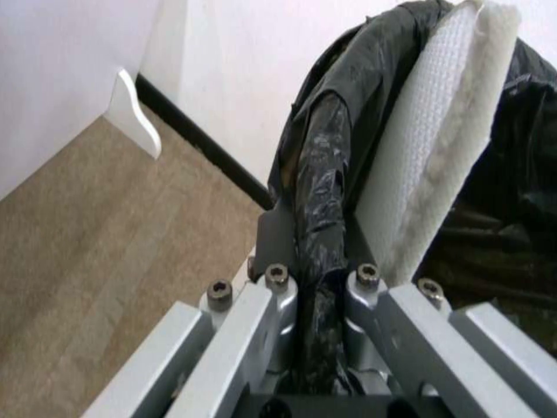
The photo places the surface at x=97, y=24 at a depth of 47.1 cm.
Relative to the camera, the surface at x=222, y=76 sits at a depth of 69.6 cm.
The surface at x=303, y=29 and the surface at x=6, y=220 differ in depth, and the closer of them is the surface at x=6, y=220.
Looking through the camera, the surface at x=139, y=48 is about 64.8 cm away.
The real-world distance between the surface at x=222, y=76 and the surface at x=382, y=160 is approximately 61.5 cm.
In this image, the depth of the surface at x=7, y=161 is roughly 43.3 cm.
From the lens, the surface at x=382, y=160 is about 15.7 cm away.
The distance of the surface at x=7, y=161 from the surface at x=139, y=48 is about 32.3 cm.
